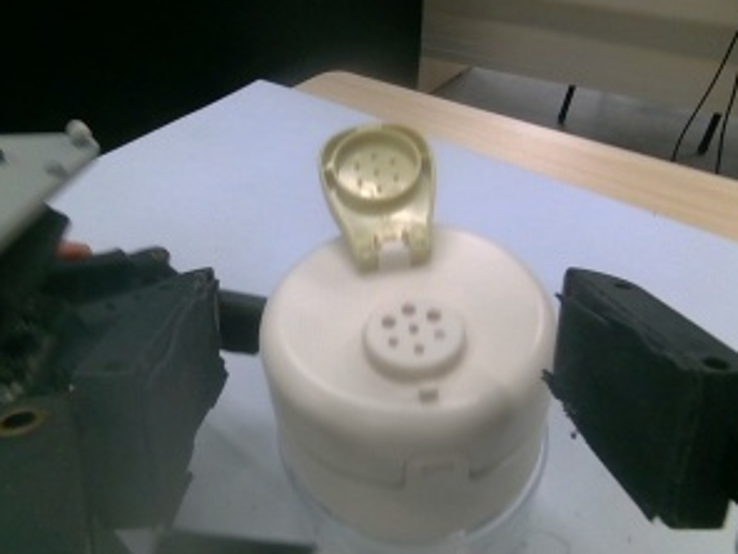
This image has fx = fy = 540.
[request] Of the two, the surface at (113, 233) and the surface at (275, 300), which one is farther back?
[reply] surface at (113, 233)
[request] Of the two, the surface at (554, 495) and the surface at (385, 298), which one is farther back?
[reply] surface at (554, 495)
[request] Of the two, the surface at (193, 243) and the surface at (28, 195), which one is farther back?
[reply] surface at (193, 243)
[request] Depth estimate for the surface at (125, 490), please. Measure in mm.
[reply] 68
